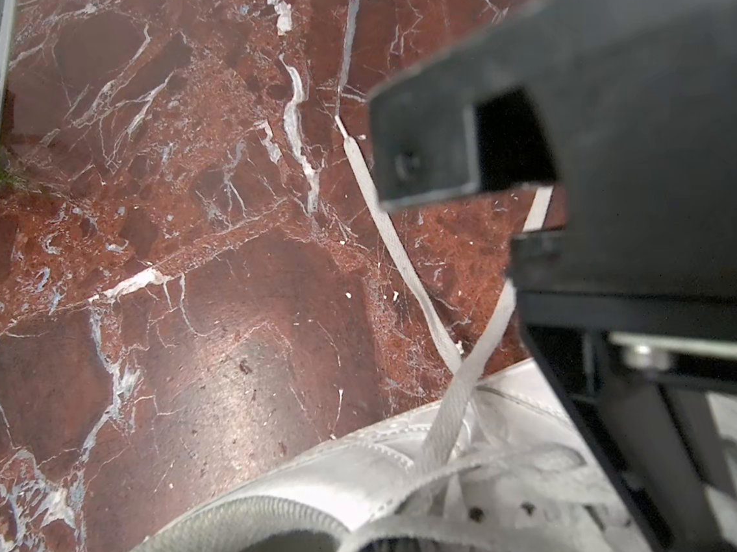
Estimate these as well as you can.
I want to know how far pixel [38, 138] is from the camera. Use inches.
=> 13.4in.
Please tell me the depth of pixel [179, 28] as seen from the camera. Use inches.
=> 13.9in.
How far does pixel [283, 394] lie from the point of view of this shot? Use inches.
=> 8.9in.
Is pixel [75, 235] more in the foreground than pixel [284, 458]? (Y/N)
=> N.
